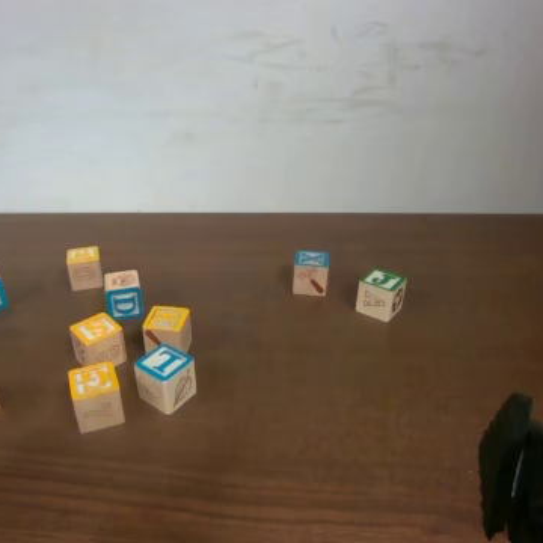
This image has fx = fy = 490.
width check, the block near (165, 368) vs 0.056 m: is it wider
No.
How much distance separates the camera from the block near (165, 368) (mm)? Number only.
325
